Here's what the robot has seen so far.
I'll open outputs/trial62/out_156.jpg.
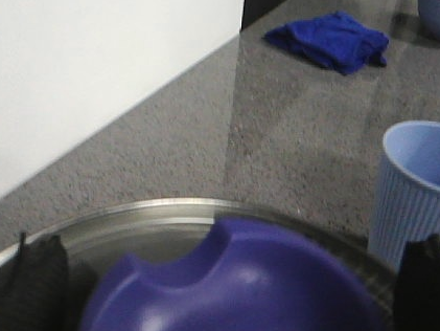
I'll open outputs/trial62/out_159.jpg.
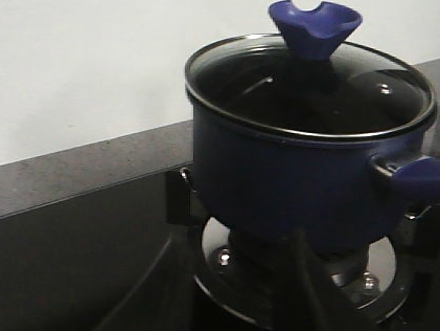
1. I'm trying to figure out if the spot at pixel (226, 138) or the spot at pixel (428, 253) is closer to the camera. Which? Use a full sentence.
Of the spot at pixel (226, 138) and the spot at pixel (428, 253), the camera is closer to the spot at pixel (226, 138).
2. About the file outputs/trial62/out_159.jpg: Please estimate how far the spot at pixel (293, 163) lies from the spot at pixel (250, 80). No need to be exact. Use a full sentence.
The spot at pixel (293, 163) and the spot at pixel (250, 80) sit about 8 cm from each other.
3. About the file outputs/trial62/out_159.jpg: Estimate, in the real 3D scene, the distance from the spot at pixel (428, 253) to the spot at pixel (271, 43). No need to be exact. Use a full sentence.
distance from the spot at pixel (428, 253) to the spot at pixel (271, 43) is roughly 21 cm
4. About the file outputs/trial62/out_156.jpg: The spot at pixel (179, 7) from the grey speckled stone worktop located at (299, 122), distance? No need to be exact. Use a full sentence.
As the crow flies, the spot at pixel (179, 7) to the grey speckled stone worktop located at (299, 122) is 19 cm.
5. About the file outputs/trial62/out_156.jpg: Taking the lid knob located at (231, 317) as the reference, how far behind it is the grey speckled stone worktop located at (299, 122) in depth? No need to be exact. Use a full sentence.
Behind the lid knob located at (231, 317), at a greater camera distance, sits the grey speckled stone worktop located at (299, 122), by 46 cm.
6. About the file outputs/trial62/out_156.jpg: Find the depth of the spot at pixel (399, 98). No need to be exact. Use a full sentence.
Seen from the camera, the spot at pixel (399, 98) lies at a depth of 63 cm.
